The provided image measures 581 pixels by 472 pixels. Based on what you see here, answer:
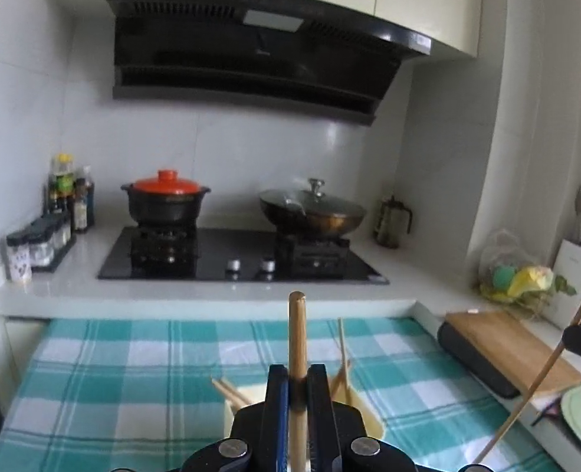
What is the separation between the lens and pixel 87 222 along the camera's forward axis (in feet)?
3.51

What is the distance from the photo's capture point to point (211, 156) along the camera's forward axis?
1237 mm

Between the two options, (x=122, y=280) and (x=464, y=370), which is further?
(x=122, y=280)

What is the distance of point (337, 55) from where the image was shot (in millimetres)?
1055

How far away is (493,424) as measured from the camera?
1.743ft

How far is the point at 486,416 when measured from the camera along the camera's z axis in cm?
55.4

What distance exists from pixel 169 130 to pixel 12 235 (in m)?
0.66

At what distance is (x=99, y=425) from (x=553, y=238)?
1.20m

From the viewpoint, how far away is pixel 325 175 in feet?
4.49

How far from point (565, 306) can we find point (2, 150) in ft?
5.03

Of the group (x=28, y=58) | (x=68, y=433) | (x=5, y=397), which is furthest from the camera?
(x=28, y=58)

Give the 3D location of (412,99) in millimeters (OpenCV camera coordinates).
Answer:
(479, -558, 1337)

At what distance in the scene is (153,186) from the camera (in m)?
0.90

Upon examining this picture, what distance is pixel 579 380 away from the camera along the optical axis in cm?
55.0

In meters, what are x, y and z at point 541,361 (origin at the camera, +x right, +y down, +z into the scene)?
(0.547, 0.252, 0.617)

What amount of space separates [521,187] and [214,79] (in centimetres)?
103.4

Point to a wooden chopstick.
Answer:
(297, 341)
